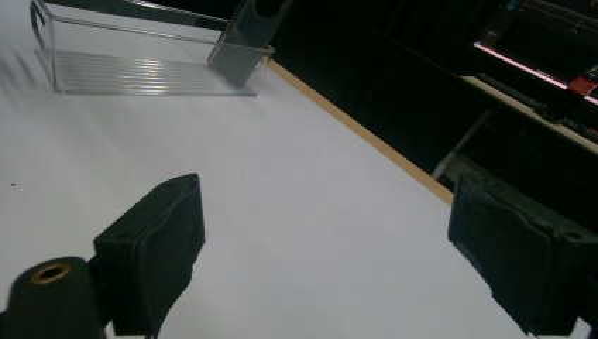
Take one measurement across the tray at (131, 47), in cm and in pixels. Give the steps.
True size ≈ 25.9 cm
Edge pixels: (39, 46), (271, 48)
Size in the image = sqrt((271 - 39)^2 + (48 - 46)^2) = 232 px
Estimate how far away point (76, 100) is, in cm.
29.6
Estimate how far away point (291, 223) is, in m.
0.280
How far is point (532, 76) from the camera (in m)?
1.356
